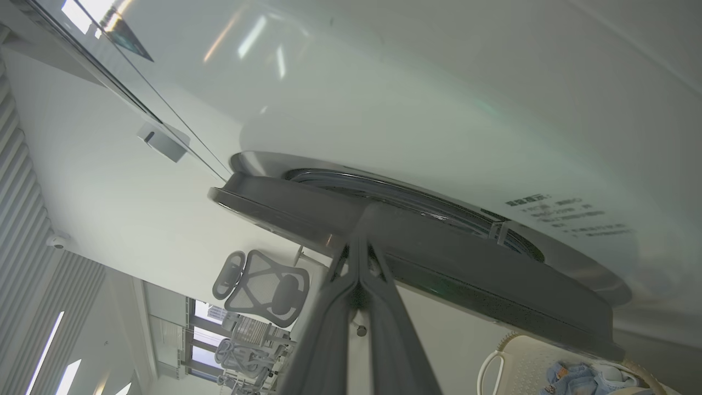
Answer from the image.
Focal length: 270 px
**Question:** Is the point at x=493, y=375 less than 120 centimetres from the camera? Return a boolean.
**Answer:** True

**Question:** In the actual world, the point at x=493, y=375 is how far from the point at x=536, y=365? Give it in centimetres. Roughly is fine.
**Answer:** 9 centimetres

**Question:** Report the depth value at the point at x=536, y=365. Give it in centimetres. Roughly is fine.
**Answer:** 52 centimetres

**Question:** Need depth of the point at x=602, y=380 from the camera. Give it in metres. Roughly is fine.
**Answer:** 0.40 metres

